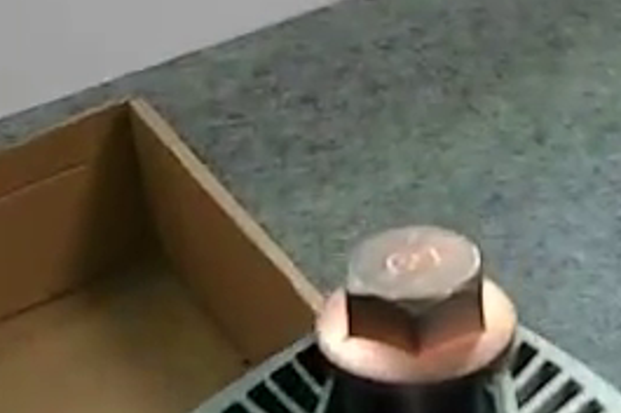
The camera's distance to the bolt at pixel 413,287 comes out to 11.5 cm.
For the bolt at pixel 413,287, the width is 1.5 cm.
